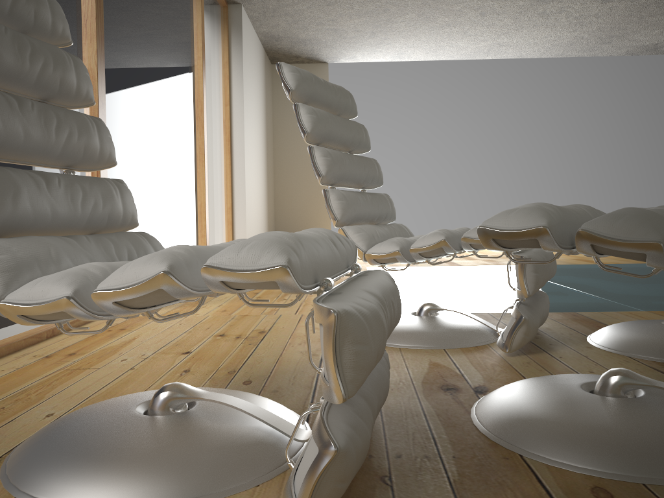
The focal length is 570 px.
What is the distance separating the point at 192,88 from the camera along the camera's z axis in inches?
164

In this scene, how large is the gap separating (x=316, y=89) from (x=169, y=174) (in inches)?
70.3

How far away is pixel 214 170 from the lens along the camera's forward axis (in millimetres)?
4814

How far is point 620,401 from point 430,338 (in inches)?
31.7

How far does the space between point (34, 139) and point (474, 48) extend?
6580 millimetres

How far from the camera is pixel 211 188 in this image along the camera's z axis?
471 centimetres

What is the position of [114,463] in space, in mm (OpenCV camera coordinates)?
(-336, 359, 888)

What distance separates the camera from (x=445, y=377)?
149 centimetres

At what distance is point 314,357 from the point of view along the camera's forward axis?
68.0 inches

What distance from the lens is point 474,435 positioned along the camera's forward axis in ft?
3.57

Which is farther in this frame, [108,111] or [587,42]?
[587,42]

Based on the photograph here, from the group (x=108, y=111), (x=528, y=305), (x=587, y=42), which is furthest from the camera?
(x=587, y=42)

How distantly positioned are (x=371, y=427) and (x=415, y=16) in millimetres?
5542

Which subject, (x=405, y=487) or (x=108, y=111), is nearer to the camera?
(x=405, y=487)

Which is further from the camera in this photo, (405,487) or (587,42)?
(587,42)

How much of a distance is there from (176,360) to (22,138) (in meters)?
0.86

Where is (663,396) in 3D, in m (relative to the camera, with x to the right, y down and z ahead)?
(0.64, 0.32, 1.10)

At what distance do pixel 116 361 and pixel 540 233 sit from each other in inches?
51.6

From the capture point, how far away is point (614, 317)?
2317 millimetres

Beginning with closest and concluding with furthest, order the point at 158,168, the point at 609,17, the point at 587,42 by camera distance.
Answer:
the point at 158,168 → the point at 609,17 → the point at 587,42

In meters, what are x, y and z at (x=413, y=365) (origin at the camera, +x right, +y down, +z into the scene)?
(0.23, 0.38, 1.62)

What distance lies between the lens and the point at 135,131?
304 cm

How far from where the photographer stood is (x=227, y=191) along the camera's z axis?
17.5 feet
